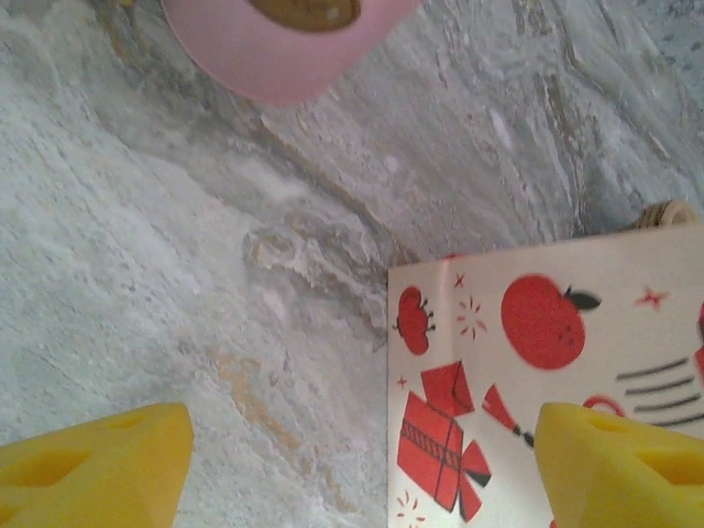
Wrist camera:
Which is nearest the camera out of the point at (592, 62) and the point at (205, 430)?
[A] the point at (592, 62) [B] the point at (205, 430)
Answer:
[B] the point at (205, 430)
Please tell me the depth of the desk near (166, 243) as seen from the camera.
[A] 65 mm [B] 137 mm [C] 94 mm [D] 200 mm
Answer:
[D] 200 mm
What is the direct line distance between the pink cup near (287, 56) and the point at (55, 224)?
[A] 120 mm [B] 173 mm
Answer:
[A] 120 mm
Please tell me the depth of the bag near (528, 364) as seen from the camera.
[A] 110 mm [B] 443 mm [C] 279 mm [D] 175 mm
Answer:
[D] 175 mm
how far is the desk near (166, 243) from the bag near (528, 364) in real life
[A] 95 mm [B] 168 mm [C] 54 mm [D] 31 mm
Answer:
[B] 168 mm
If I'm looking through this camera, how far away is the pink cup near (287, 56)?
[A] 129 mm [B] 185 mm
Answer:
[B] 185 mm
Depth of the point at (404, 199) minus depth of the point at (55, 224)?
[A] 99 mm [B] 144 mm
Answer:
[A] 99 mm
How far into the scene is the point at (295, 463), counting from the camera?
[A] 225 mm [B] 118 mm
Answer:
[A] 225 mm
